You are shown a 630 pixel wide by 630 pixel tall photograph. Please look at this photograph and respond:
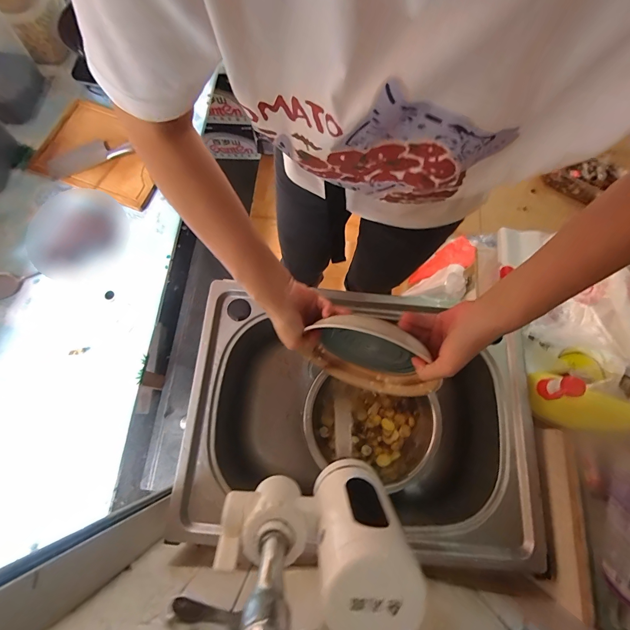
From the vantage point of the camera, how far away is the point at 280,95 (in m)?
0.269

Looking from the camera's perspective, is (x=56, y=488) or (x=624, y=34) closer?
(x=624, y=34)

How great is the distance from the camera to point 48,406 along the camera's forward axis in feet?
2.858

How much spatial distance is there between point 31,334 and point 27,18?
0.940m

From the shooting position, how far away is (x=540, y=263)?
1.149 feet

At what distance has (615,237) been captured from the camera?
0.312m

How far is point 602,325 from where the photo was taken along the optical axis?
58.7 centimetres

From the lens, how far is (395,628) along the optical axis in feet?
0.635

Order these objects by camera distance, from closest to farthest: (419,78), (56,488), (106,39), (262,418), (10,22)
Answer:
(419,78), (106,39), (262,418), (56,488), (10,22)

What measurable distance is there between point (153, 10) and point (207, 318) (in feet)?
1.274

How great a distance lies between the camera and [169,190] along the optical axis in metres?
0.340

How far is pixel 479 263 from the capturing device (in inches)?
31.30

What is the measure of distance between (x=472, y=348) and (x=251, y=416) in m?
0.426

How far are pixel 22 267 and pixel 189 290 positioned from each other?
63.8 cm

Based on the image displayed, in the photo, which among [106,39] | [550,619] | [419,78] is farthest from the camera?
[550,619]

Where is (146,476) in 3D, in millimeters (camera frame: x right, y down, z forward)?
(-655, 628, 1315)

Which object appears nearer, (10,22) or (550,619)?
(550,619)

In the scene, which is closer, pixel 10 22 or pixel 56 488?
pixel 56 488

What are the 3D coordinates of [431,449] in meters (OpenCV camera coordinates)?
(0.196, 0.228, 0.570)

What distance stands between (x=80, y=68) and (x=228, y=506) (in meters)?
1.450

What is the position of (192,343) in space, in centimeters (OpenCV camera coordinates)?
(-53.9, 12.5, 148.9)

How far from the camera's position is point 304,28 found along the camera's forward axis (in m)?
0.214

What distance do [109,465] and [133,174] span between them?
820mm
